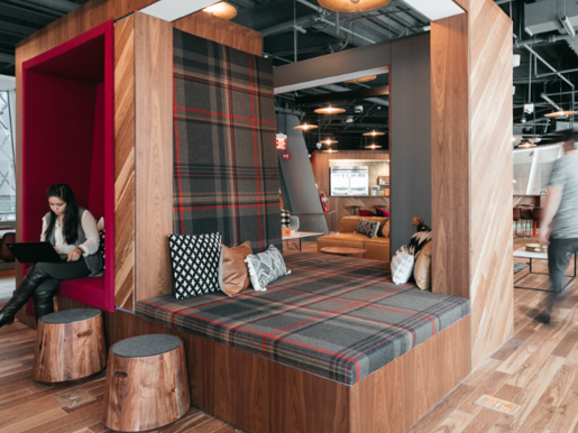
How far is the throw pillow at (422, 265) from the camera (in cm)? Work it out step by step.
Opposite edges: (428, 241), (426, 289)
Real size ≈ 37.9 cm
Size in pixels = √((428 − 426)² + (289 − 241)²) = 48 px
Focal length ≈ 440 px
Distance from the camera = focal length × real size / size in pixels = 440 × 37.9 / 48 = 347.4 cm
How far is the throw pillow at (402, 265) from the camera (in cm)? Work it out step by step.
Opposite edges: (405, 245), (398, 284)
Real size ≈ 32.8 cm
Size in pixels = √((405 − 398)² + (284 − 245)²) = 40 px
Distance from the camera = focal length × real size / size in pixels = 440 × 32.8 / 40 = 360.8 cm
